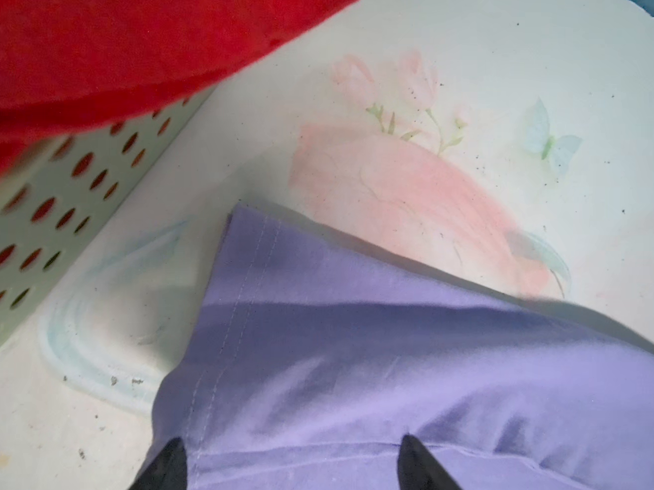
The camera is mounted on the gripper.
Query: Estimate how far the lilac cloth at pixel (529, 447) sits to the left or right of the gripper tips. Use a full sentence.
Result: To line the gripper up with the lilac cloth at pixel (529, 447), it needs to move 13 cm right.
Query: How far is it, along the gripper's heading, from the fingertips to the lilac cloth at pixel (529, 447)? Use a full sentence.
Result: For the fingertips to be even with the lilac cloth at pixel (529, 447), the arm must advance 5 cm.
